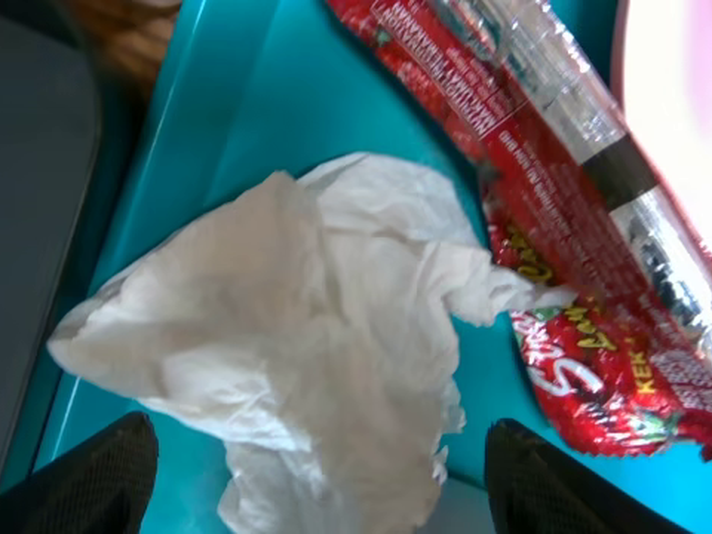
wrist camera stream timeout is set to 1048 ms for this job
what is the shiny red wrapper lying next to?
it's next to the white tissue-like thing.
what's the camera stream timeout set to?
it's set to 1048 ms.
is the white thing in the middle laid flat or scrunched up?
it's scrunched up and wrinkled.
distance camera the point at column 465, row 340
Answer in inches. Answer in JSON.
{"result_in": 5.3}
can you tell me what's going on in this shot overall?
a crumpled white tissue or thin cloth lies in a teal tray, with a shiny red wrapper to its right. two black gripper fingers poke in from the bottom corners. there's also a dark grey object along the left and part of something pale pink at the top right.
